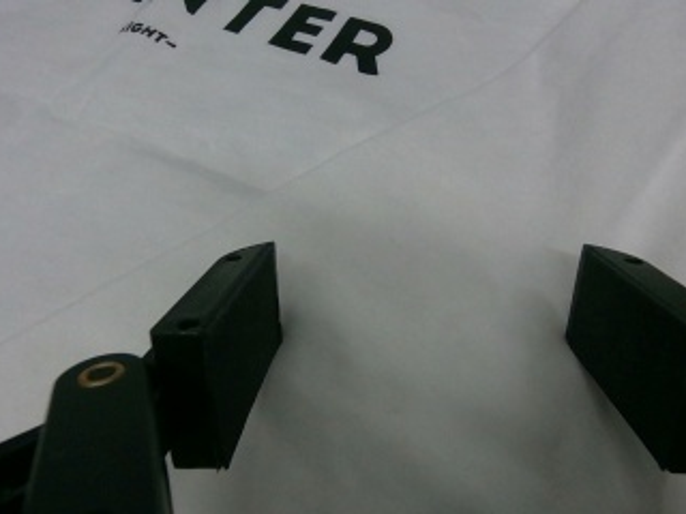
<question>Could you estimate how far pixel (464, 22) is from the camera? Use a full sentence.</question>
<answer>Along the camera's viewing axis, pixel (464, 22) is 0.151 meters out.</answer>
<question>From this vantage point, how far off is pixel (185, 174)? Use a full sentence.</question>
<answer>The distance from the camera to pixel (185, 174) comes out to 0.127 meters.</answer>
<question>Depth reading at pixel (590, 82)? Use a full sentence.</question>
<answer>The depth of pixel (590, 82) is 0.135 meters.</answer>
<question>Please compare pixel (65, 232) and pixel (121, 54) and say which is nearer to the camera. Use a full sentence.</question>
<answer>For pixel (65, 232) versus pixel (121, 54), closer to the camera is pixel (65, 232).</answer>
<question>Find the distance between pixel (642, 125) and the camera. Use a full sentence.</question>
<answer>In this image, the depth of pixel (642, 125) is roughly 0.126 meters.</answer>
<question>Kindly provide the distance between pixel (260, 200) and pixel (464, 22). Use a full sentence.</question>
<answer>The vector from pixel (260, 200) to pixel (464, 22) has a length of 0.093 meters.</answer>
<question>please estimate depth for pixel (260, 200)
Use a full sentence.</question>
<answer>The z-distance from the camera to pixel (260, 200) is 0.122 meters.</answer>
